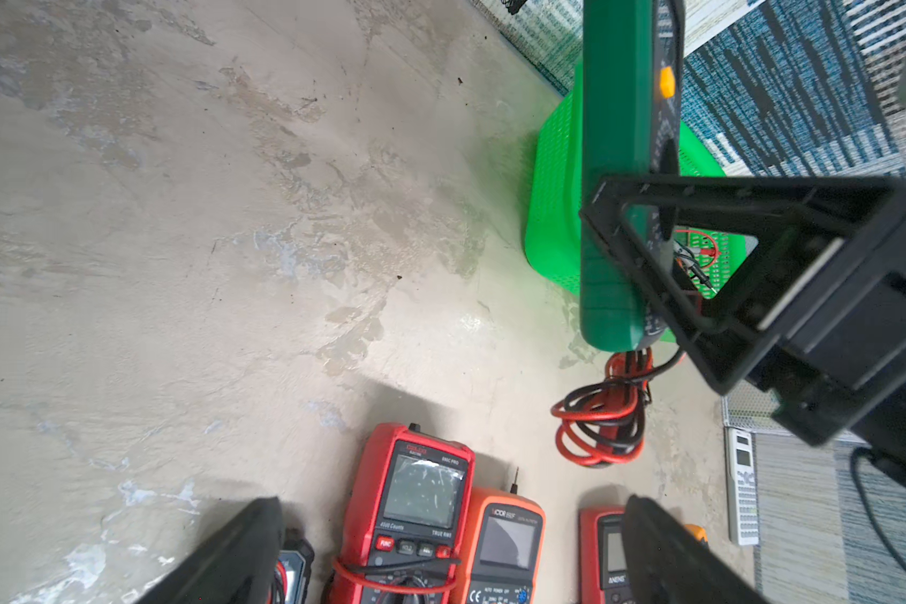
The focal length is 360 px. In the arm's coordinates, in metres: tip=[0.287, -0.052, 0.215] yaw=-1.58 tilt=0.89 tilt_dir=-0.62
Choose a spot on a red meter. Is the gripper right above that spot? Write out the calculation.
Red meter: at (387, 594)
Where the gripper would land: (292, 444)
Error right in the picture ≈ 0.053 m
Error up in the picture ≈ -0.083 m
Picture right, in the arm's axes = (cos(yaw), sin(yaw)) = (cos(-1.58), sin(-1.58)) = (-0.009, -1.000)
Picture up, in the arm's axes = (-sin(yaw), cos(yaw)) = (1.000, -0.009)
Move = error right * picture right + error up * picture up = 0.053 * (-0.009, -1.000) + (-0.083) * (1.000, -0.009) = (-0.083, -0.052) m
New position = tip + move = (0.287, -0.052) + (-0.083, -0.052) = (0.204, -0.104) m
Distance to move = sqrt((-0.083)^2 + (-0.052)^2) = 0.098 m
Lined up (within 0.02 m)? 0.098 >= 0.02, so no
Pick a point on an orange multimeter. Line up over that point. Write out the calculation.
Orange multimeter: at (501, 543)
Where the gripper would land: (292, 444)
Error right in the picture ≈ 0.153 m
Error up in the picture ≈ -0.076 m
Picture right, in the arm's axes = (cos(yaw), sin(yaw)) = (cos(-1.58), sin(-1.58)) = (-0.009, -1.000)
Picture up, in the arm's axes = (-sin(yaw), cos(yaw)) = (1.000, -0.009)
Move = error right * picture right + error up * picture up = 0.153 * (-0.009, -1.000) + (-0.076) * (1.000, -0.009) = (-0.077, -0.152) m
New position = tip + move = (0.287, -0.052) + (-0.077, -0.152) = (0.210, -0.204) m
Distance to move = sqrt((-0.077)^2 + (-0.152)^2) = 0.170 m
Lined up to begin with (within 0.02 m)? 0.170 >= 0.02, so no
